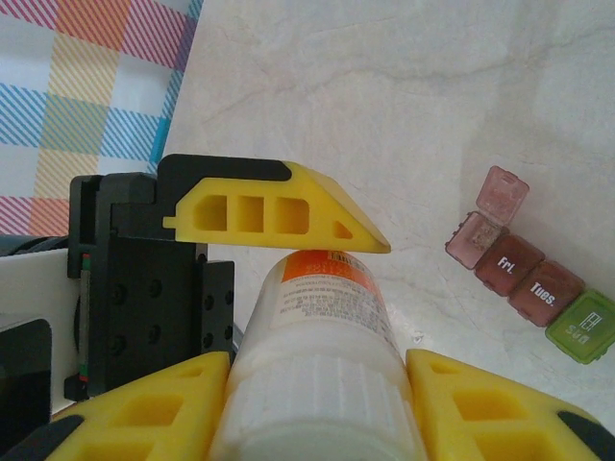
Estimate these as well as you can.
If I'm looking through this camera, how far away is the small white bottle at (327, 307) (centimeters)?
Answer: 8.9cm
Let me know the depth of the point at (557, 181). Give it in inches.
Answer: 10.1in
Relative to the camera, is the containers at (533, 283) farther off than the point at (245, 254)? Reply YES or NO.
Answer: NO
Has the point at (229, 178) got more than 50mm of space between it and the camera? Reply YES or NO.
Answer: YES
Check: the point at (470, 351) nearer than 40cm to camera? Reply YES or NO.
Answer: YES
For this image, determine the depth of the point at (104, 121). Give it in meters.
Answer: 0.615m
